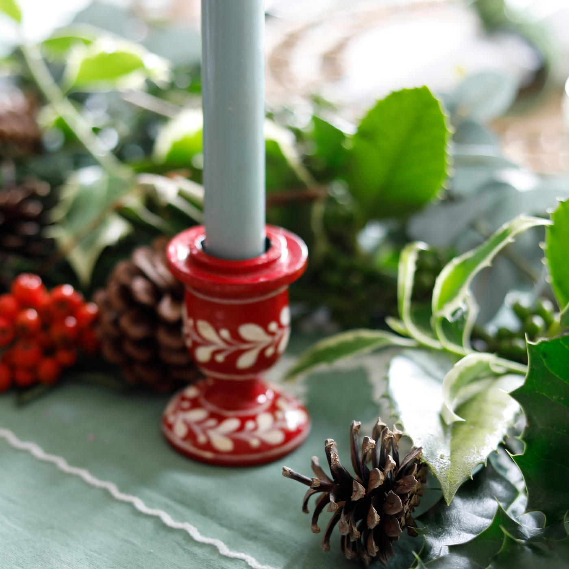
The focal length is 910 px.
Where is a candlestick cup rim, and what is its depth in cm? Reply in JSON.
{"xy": [234, 271], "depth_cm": 31.4}
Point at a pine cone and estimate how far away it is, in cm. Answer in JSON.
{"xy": [145, 322], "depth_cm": 36.4}
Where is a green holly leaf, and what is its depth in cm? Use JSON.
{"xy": [456, 436], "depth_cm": 28.7}
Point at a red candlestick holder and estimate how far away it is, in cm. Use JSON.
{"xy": [235, 351], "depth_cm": 32.5}
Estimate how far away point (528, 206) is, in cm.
39.6
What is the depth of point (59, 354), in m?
0.38
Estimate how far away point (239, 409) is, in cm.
34.1
